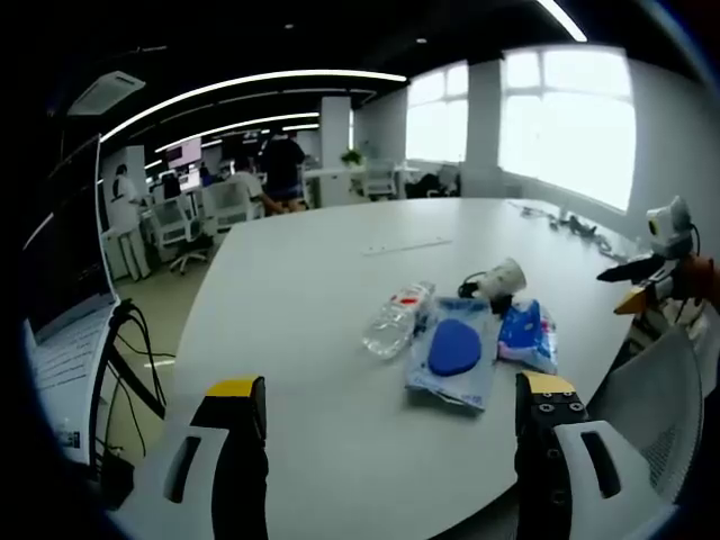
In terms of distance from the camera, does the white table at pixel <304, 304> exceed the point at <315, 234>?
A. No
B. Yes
A
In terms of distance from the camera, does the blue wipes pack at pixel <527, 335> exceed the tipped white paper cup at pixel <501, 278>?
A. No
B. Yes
A
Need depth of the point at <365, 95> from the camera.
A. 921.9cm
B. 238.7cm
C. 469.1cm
C
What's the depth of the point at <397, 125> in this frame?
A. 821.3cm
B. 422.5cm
B
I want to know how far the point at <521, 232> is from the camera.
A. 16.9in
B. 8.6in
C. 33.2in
C
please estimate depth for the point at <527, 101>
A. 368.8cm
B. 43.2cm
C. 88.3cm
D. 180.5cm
D
